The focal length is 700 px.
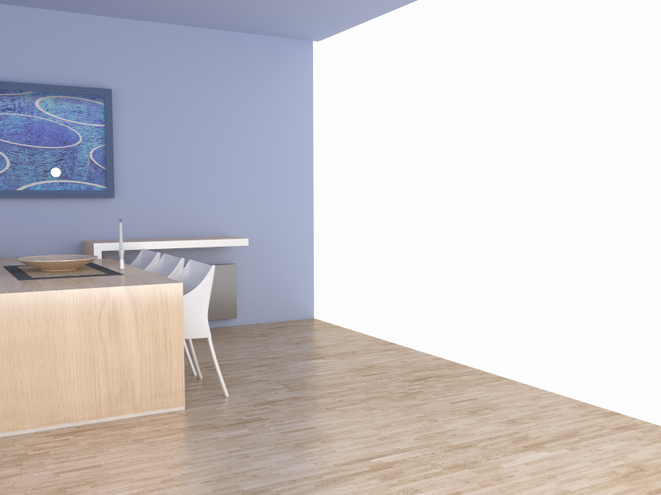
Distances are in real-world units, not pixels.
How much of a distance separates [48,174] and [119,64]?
1.11 meters

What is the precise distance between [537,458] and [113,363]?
7.17 feet

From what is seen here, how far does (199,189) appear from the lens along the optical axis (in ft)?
20.7

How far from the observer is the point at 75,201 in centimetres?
581

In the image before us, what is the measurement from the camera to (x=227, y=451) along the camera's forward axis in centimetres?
327

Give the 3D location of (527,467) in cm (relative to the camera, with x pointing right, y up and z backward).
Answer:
(86, -97, -308)

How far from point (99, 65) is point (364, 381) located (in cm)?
345

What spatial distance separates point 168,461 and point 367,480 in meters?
0.91

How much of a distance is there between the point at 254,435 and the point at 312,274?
3513mm

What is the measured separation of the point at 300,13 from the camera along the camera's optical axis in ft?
18.9

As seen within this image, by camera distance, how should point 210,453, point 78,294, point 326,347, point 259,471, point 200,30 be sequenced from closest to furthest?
point 259,471 → point 210,453 → point 78,294 → point 326,347 → point 200,30

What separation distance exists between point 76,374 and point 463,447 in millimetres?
1992

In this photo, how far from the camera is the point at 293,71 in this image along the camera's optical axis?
6.71 m

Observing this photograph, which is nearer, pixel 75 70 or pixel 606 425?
pixel 606 425

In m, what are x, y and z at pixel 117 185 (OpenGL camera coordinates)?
(-1.81, 0.53, -5.97)

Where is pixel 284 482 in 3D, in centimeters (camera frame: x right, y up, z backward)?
(-19, -98, -291)

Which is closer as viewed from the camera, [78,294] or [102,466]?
[102,466]

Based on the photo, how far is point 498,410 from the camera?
392 cm

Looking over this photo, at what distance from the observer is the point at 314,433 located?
3.53m

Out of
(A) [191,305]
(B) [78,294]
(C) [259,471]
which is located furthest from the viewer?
(A) [191,305]

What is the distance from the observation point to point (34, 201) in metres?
5.65

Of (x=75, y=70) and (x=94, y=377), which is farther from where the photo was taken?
(x=75, y=70)

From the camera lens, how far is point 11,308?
3.46 m
